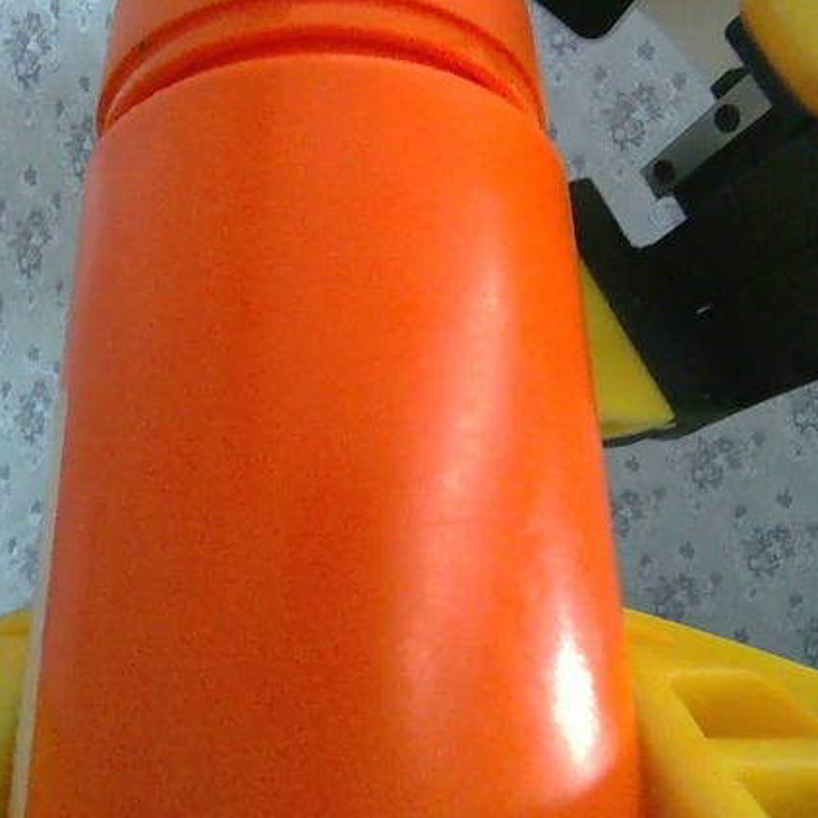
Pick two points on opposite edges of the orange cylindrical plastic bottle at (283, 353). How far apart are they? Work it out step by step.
Physical span ≈ 4.5 cm
Edges: (68, 353), (584, 353)
Span in pixels = 584 − 68 = 516 px
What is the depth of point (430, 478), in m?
0.053
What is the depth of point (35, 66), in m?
0.511
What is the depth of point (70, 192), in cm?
56.9
